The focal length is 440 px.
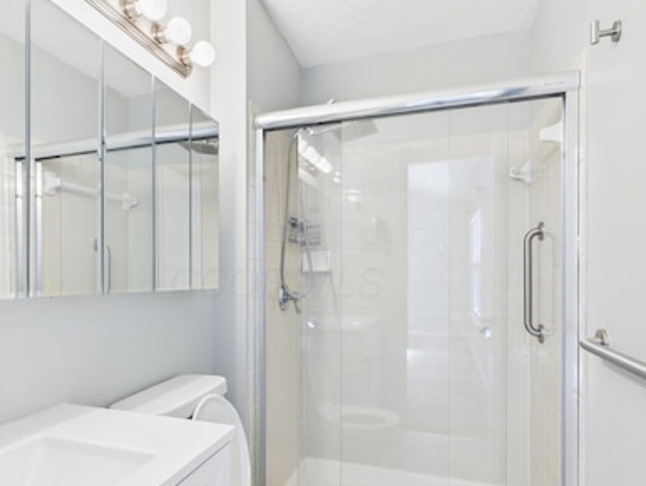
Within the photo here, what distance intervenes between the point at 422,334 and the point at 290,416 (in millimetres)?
764

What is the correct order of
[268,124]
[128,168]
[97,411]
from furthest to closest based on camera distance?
1. [268,124]
2. [128,168]
3. [97,411]

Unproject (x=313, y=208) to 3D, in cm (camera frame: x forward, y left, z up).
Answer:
(225, 6, 16)

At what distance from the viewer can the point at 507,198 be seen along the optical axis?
210cm

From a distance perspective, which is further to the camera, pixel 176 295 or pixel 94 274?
pixel 176 295

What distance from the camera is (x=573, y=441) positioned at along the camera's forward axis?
156cm

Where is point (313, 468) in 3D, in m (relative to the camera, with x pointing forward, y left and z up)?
(2.15, 0.06, -1.14)

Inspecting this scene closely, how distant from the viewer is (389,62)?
104 inches

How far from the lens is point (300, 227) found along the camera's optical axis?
2.23m

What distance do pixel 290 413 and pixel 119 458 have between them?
140 centimetres

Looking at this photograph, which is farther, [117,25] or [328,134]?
[328,134]

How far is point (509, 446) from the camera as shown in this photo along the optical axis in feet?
6.67

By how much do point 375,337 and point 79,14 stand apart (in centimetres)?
177

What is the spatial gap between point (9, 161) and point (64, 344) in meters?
0.47

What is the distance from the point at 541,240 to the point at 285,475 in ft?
5.07

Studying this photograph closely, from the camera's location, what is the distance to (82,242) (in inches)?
42.1

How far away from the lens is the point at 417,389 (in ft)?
7.20

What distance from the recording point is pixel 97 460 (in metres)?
0.82

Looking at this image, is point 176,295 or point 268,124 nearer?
point 176,295

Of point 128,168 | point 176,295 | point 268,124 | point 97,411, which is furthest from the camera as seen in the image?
point 268,124

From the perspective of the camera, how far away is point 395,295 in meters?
2.24

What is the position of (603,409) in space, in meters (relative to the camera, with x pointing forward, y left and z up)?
(1.38, -0.82, -0.51)

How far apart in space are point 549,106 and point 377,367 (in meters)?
1.33
